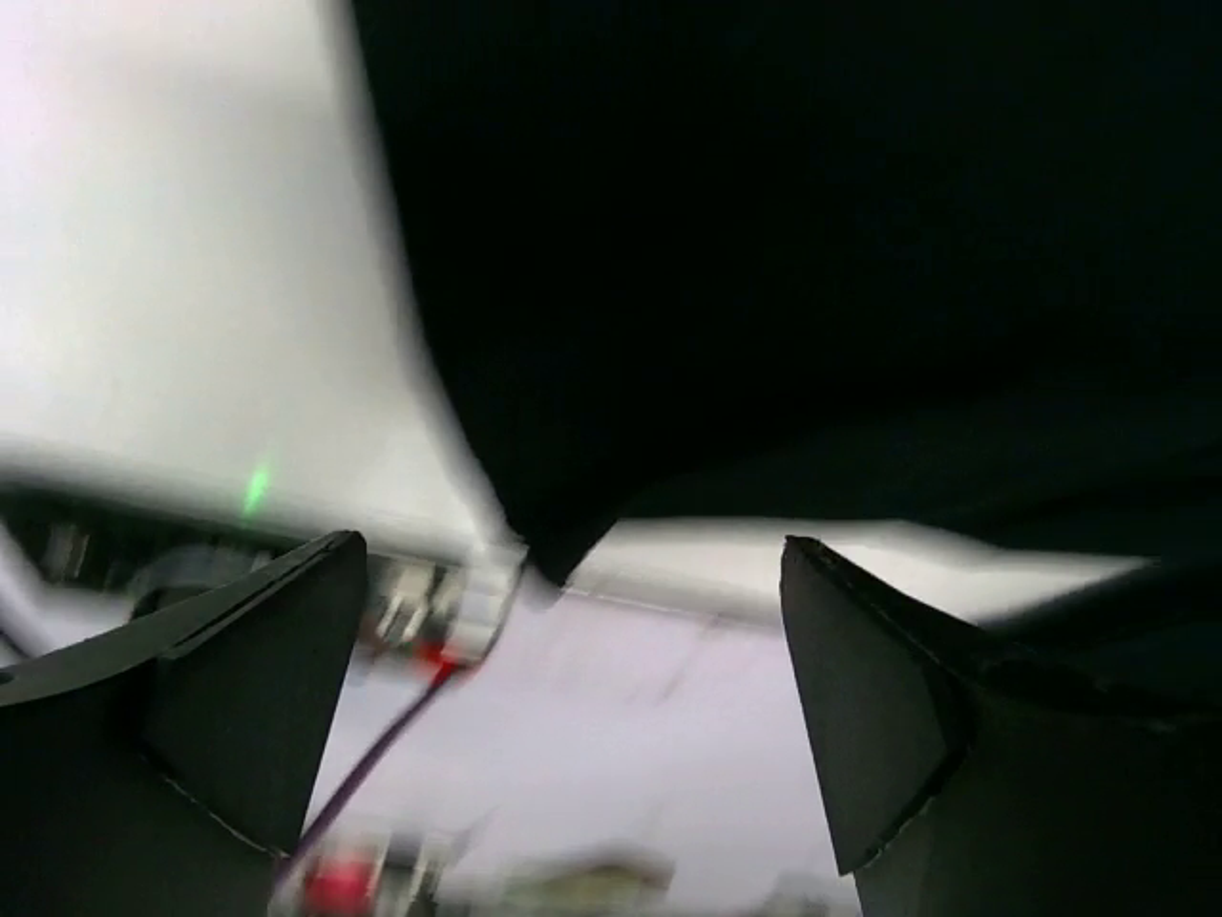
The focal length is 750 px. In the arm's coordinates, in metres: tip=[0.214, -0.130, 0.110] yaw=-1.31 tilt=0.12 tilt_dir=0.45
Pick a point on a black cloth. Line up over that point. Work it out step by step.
Black cloth: pixel (795, 258)
Spot straight below the gripper: (588, 290)
Gap right in the image ≈ 0.057 m
Gap up in the image ≈ 0.013 m
Image right, in the arm's axes = (cos(yaw), sin(yaw)) = (cos(-1.31), sin(-1.31)) = (0.258, -0.966)
Image up, in the arm's axes = (-sin(yaw), cos(yaw)) = (0.966, 0.258)
Move = gap right × image right + gap up × image up = 0.057 × (0.258, -0.966) + 0.013 × (0.966, 0.258) = (0.027, -0.052) m
Goal = tip + move = (0.214, -0.130) + (0.027, -0.052) = (0.241, -0.182) m
Length of the move = √(0.027² + (-0.052)²) = 0.059 m
Lined up to begin with (within 0.02 m)? 0.059 ≥ 0.02, so no
